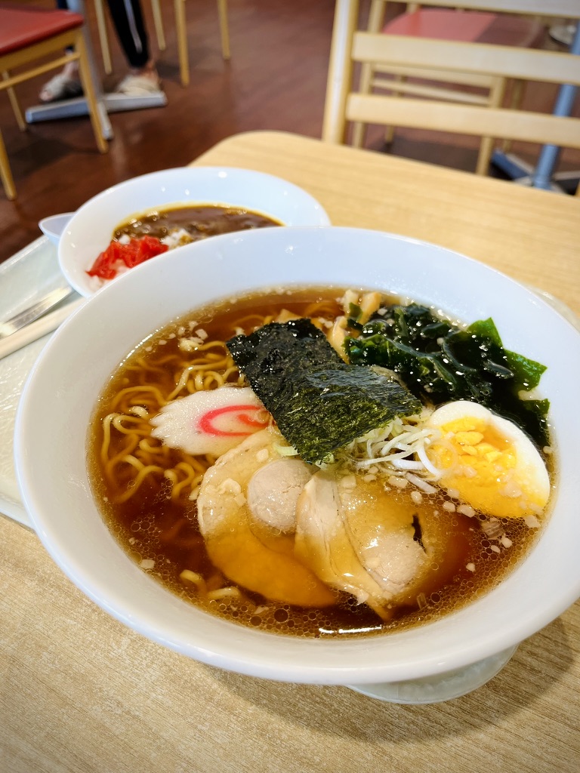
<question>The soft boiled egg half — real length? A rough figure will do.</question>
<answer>End to end, the soft boiled egg half spans about 2 inches.</answer>
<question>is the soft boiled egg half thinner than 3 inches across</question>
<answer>Yes.</answer>
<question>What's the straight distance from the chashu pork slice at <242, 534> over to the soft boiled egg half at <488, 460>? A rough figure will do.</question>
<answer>distance from the chashu pork slice at <242, 534> to the soft boiled egg half at <488, 460> is roughly 4 inches</answer>
